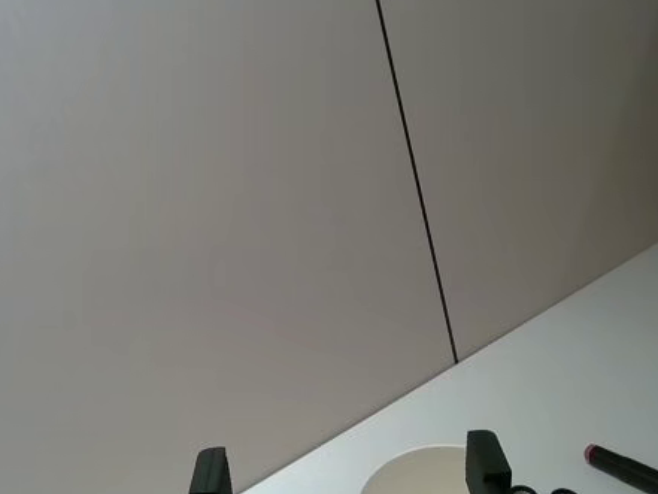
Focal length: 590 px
- depth reading for pixel column 181, row 276: 46.4 cm
- pixel column 391, row 133 depth value: 54.3 cm
- pixel column 317, row 424 z-depth: 55.2 cm
- which nearer pixel column 323, row 424 vs pixel column 618, row 96: pixel column 323, row 424
